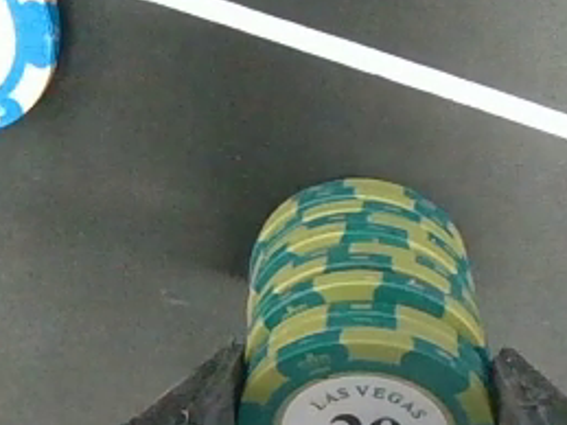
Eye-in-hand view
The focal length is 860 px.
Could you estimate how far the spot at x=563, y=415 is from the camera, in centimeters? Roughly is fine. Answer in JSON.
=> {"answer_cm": 11}
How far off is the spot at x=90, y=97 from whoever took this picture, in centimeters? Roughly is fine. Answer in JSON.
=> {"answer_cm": 15}
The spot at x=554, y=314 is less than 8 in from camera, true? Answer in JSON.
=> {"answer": true}
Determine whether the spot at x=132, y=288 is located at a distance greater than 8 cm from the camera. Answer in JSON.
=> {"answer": true}
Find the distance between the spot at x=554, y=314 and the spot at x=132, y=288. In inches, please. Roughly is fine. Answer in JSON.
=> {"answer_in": 3}
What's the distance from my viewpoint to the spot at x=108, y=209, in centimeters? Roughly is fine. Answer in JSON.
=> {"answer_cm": 17}
